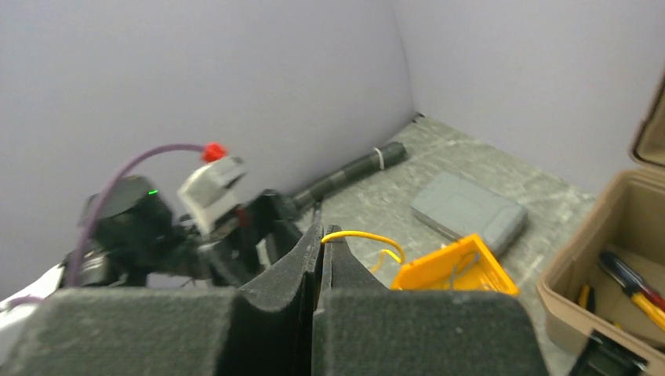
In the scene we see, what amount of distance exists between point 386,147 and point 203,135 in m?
0.424

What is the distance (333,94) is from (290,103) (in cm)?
11.3

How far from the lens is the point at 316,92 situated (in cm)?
78.7

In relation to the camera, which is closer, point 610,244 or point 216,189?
point 216,189

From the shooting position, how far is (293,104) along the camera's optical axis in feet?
2.526

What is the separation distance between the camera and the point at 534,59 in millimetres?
579

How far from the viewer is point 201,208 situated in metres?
0.310

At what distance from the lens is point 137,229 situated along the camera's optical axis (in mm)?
322

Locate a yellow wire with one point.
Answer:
[357, 233]

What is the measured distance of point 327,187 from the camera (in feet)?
2.799

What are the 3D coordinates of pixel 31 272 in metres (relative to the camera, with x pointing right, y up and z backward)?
(-0.581, -0.163, -0.638)

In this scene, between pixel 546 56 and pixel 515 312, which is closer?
pixel 515 312

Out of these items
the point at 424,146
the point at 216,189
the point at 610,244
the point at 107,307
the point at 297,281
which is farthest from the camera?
the point at 424,146

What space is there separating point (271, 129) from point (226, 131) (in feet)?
0.337

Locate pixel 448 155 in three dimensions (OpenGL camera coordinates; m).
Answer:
(0.267, 0.075, -0.828)

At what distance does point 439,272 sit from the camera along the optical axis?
617 mm

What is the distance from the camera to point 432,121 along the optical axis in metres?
0.927

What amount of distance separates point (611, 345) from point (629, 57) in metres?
0.375
